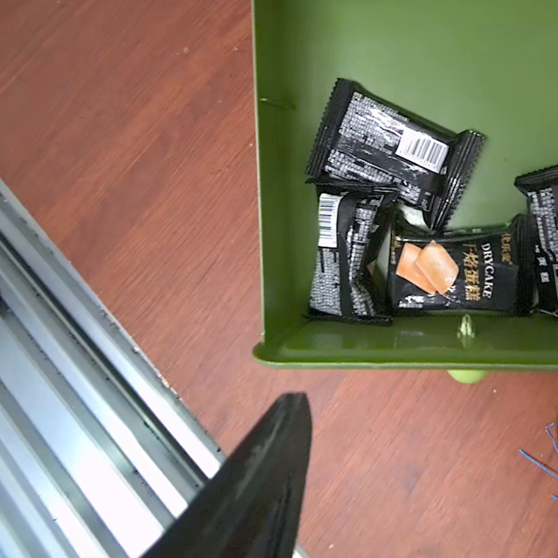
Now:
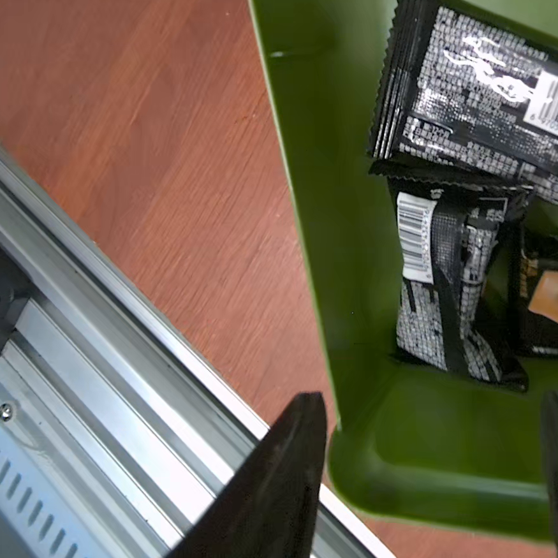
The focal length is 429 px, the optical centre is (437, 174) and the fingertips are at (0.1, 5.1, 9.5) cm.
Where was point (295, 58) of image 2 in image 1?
[269, 106]
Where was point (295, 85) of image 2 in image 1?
[267, 120]
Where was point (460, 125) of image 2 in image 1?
[361, 154]
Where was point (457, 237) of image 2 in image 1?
[351, 215]
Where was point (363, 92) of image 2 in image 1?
[306, 136]
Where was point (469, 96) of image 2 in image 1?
[367, 139]
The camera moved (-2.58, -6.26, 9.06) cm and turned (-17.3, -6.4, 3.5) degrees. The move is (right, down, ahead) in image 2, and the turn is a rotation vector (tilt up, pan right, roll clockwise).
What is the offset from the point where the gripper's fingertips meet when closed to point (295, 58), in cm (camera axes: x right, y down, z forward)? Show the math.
Match in image 1: (269, 106)
Lens distortion: small
Corrected for the turn = (269, 106) rotated by (17.3, 6.4, -3.5) degrees = (301, -22)
Disparity in y = -22 - 58 = -80 px
Pixels from centre = -22 - 174 = -196 px
Depth = (focal length * move down - pixels from centre * move ahead) / disparity = (429 * (-6.26) - (-196) * 9.06) / (-80) = (-2685.54 - (-1775.76)) / (-80) = -909.78 / (-80) = 11.4 cm
Right of the camera ≈ -3.8 cm
Down from the camera ≈ -2.9 cm
From the fingertips = (right, down, depth) - fingertips = (-3.8, -2.9, 11.4) - (0.1, 5.1, 9.5) = (-3.9, -8.0, 1.9) cm
Is that point where the fingertips would close? no
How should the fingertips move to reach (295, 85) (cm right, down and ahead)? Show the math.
Match in image 1: (267, 120)
Lens distortion: small
Corrected for the turn = (267, 120) rotated by (17.3, 6.4, -3.5) degrees = (302, -6)
Disparity in y = -6 - 85 = -91 px
Pixels from centre = -6 - 174 = -180 px
Depth = (focal length * move down - pixels from centre * move ahead) / disparity = (429 * (-6.26) - (-180) * 9.06) / (-91) = (-2685.54 - (-1630.8)) / (-91) = -1054.74 / (-91) = 11.6 cm
Right of the camera = (x - centre x) * depth / focal length = (295 - 437) * 11.6 / 429 = -3.8 cm
Down from the camera = (y - centre y) * depth / focal length = (85 - 174) * 11.6 / 429 = -2.4 cm
From the fingertips = (right, down, depth) - fingertips = (-3.8, -2.4, 11.6) - (0.1, 5.1, 9.5) = (-3.9, -7.5, 2.1) cm
Is that point where the fingertips would close? no
